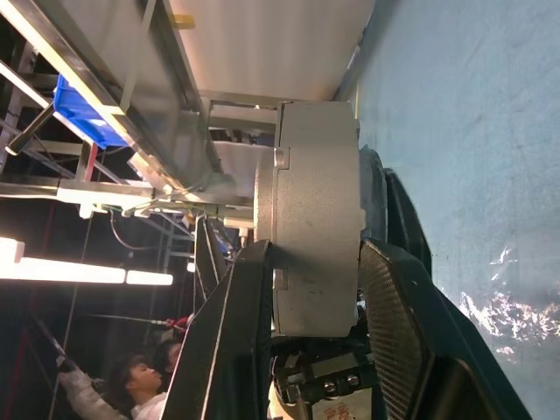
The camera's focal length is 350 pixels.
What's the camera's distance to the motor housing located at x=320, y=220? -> about 3.9 in
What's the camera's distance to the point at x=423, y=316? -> about 2.6 in
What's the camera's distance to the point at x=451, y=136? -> about 12.7 in
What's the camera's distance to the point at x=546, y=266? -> about 7.8 in
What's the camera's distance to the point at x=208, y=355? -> about 2.5 in
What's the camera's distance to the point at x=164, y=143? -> about 26.7 in
